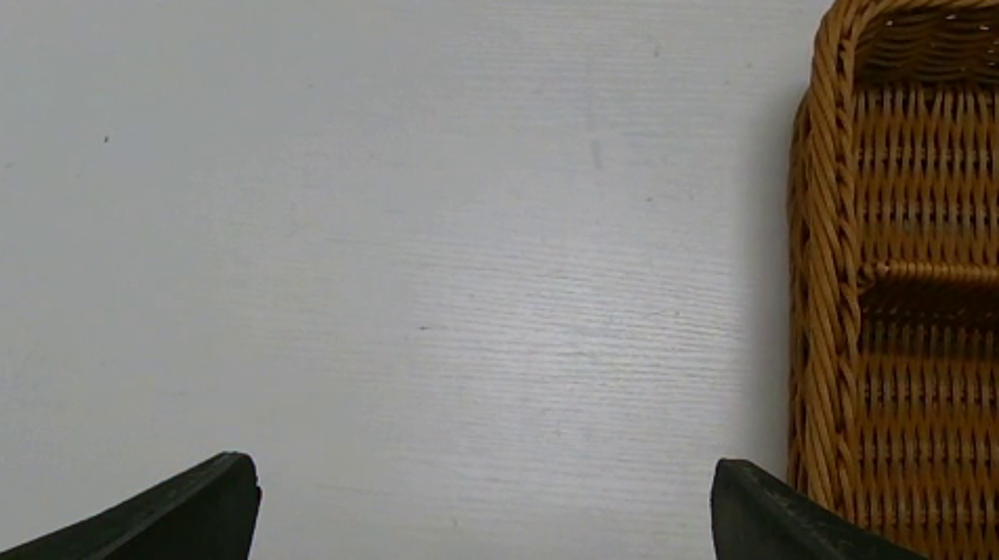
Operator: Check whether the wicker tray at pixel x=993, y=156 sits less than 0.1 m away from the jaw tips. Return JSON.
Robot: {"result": false}
